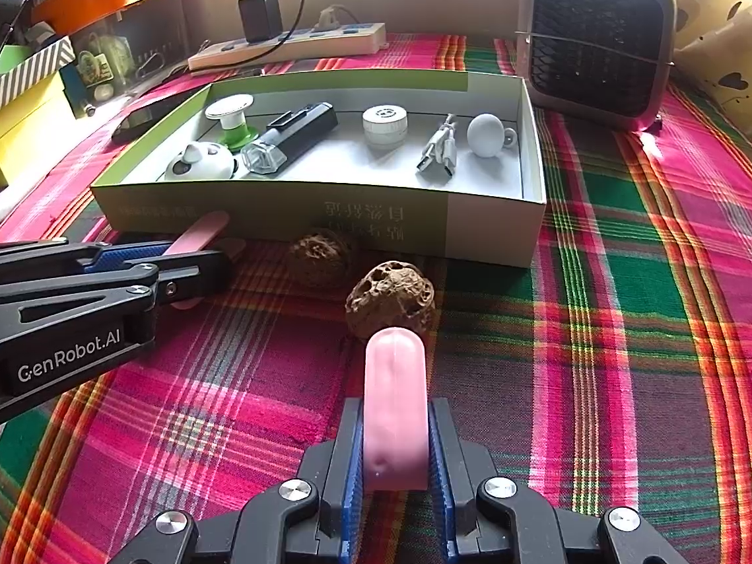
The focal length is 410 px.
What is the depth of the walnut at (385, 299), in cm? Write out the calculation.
Actual span ≈ 3.1 cm
Edge pixels: (344, 303), (434, 295)
Apparent span = sqrt((434 - 344)^2 + (303 - 295)^2) = 90 px
Distance from the camera = focal length * actual span / apparent span = 410 * 3.1 / 90 = 14.1 cm
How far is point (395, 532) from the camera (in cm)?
10.6
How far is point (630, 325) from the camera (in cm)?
14.7
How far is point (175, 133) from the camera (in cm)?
24.3
